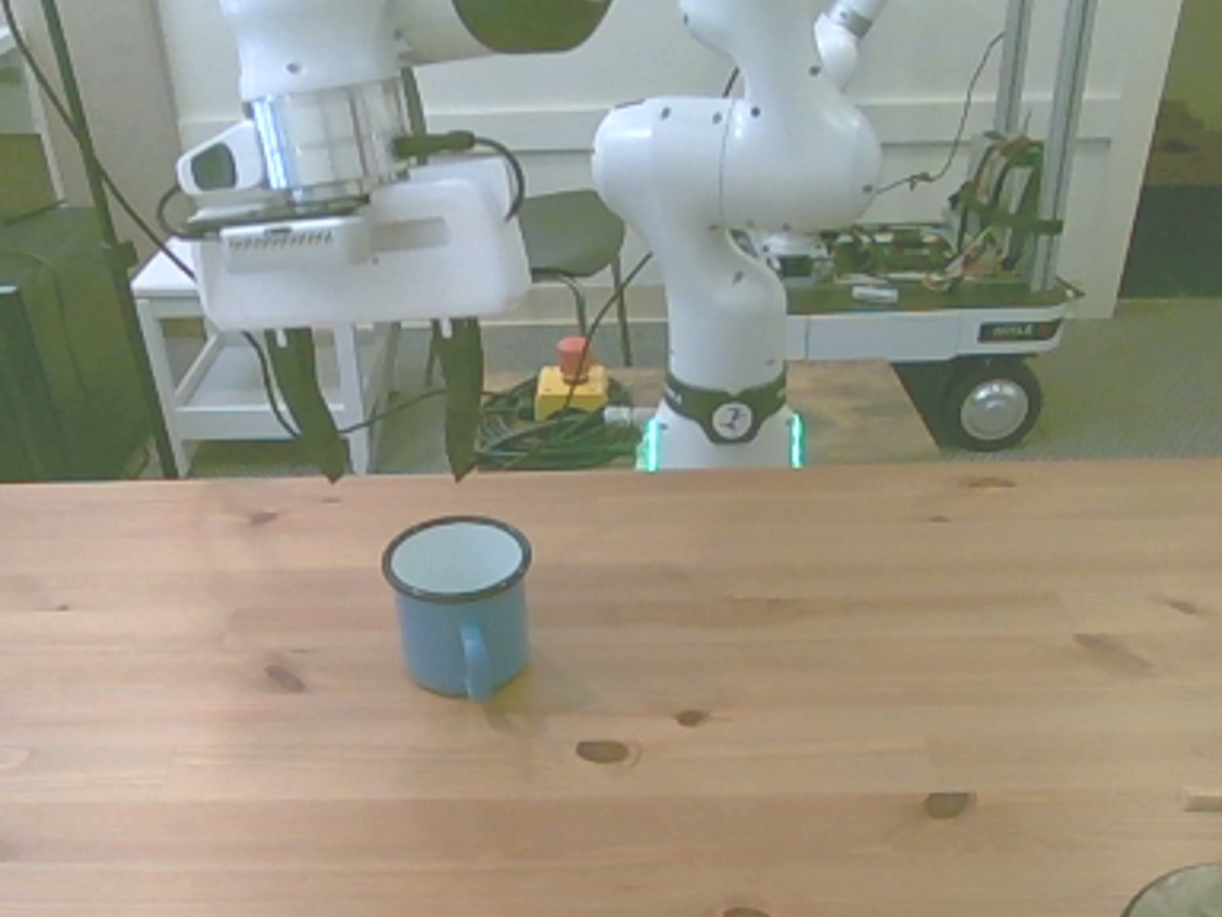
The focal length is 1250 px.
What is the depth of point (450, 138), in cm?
66.4
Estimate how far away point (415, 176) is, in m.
0.666
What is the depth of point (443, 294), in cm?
68.8
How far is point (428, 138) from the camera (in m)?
0.668
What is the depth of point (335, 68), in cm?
64.0
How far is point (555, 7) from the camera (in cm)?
64.4
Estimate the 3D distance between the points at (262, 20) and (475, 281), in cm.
16.8
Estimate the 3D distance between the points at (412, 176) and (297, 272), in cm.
9.4
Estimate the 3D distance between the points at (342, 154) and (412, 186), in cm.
4.0
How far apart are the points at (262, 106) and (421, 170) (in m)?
0.088
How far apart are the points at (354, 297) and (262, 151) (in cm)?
9.2
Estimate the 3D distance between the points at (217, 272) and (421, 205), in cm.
14.1
